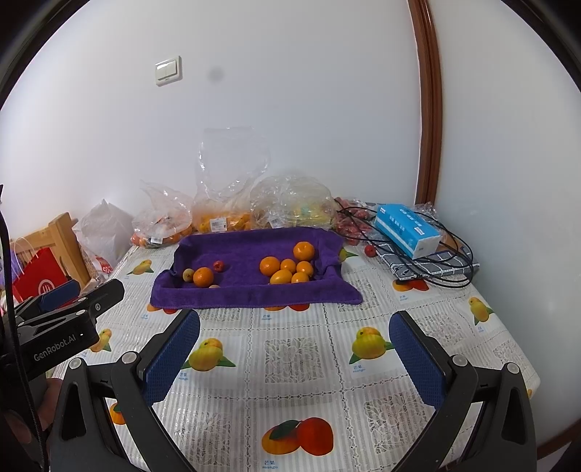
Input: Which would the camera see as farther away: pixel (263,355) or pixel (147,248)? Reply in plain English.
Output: Looks like pixel (147,248).
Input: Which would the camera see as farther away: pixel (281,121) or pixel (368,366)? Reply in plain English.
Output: Looks like pixel (281,121).
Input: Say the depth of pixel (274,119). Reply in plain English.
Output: I'd estimate 22.3 inches.
